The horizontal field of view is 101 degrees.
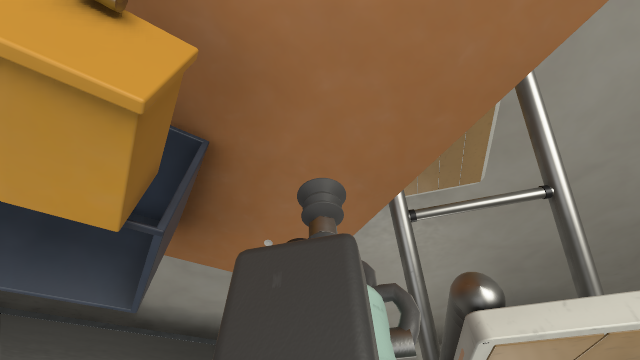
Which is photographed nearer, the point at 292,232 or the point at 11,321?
the point at 292,232

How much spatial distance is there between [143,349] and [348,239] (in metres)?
3.18

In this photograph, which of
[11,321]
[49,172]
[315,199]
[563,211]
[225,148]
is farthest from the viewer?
[11,321]

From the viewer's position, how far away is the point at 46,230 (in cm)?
35.8

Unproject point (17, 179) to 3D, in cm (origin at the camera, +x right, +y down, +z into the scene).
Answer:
(-20.5, 0.0, 18.1)

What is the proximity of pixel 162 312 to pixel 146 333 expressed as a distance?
0.24 metres

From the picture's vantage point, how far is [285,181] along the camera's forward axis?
16.02 inches

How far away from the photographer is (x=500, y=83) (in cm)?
31.4

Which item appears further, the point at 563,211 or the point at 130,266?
the point at 563,211

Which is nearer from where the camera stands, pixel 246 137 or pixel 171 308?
pixel 246 137

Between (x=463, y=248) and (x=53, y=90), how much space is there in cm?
212.3

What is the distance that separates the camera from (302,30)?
0.891ft

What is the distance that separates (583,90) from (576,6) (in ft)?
3.96

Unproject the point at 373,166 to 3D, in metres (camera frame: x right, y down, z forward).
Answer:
(0.079, -0.020, 0.392)

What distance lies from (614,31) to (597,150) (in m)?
0.61

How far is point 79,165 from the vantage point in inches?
6.87

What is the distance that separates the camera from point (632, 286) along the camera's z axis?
2318 mm

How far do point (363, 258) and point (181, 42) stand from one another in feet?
6.16

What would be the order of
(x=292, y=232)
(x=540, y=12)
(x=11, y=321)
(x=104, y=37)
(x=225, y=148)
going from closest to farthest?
(x=104, y=37), (x=540, y=12), (x=225, y=148), (x=292, y=232), (x=11, y=321)

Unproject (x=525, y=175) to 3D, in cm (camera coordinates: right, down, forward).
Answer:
(108.9, -2.4, 141.6)

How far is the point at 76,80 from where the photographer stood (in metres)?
0.13

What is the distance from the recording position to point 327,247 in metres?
0.06

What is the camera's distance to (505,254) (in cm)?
192.2
